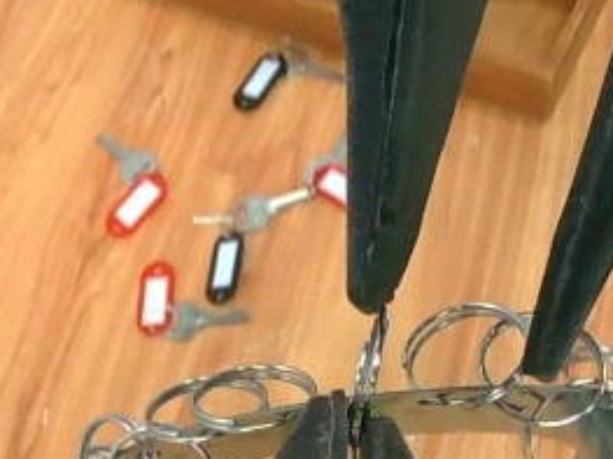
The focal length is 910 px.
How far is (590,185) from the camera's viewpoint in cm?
11.3

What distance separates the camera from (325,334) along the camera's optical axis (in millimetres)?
531

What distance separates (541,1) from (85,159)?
318 mm

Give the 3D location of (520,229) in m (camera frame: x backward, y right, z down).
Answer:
(-0.538, 0.128, 0.000)

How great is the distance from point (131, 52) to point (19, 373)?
23.7 cm

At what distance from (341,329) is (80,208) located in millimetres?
195

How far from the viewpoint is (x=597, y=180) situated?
112 millimetres

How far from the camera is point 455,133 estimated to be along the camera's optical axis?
22.70 inches

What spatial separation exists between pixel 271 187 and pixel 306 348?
0.111 m

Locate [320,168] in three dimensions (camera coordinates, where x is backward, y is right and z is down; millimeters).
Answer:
(-578, 9, -37)

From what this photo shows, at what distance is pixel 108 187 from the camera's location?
60.6 centimetres

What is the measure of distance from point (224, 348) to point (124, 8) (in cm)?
27.5

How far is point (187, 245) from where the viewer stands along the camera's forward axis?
0.574 m

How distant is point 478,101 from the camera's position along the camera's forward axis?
1.908 feet

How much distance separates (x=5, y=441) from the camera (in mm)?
538

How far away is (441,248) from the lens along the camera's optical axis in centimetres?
54.2

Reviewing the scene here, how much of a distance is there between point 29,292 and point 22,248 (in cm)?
3.3

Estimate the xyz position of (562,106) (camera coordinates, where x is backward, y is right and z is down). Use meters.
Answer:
(-0.570, 0.161, -0.077)
